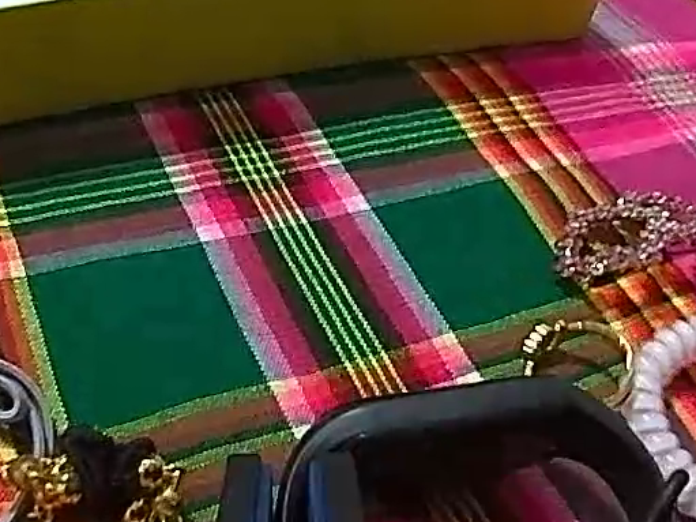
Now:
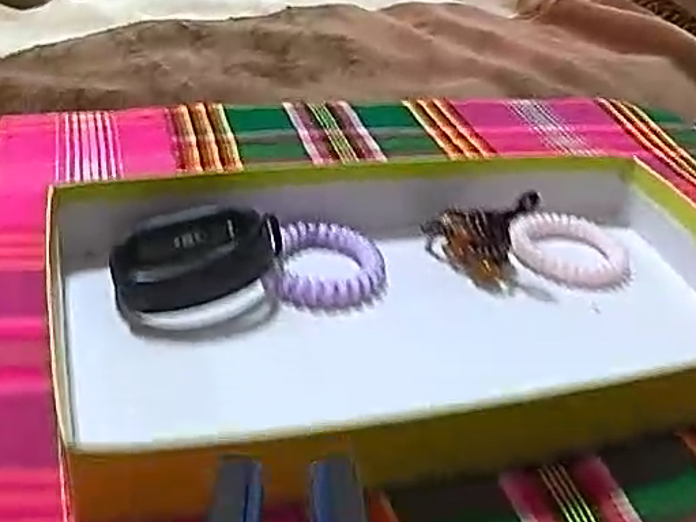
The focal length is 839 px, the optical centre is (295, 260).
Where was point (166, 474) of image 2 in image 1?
out of view
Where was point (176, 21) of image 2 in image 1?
out of view
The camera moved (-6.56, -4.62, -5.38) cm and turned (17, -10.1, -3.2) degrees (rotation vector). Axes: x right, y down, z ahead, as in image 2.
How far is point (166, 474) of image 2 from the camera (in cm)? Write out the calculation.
Same point in image 1: out of view, so can't triangulate
Depth ≈ 21.7 cm
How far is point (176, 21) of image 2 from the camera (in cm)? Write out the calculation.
Same point in image 1: out of view, so can't triangulate
Depth ≈ 75.3 cm
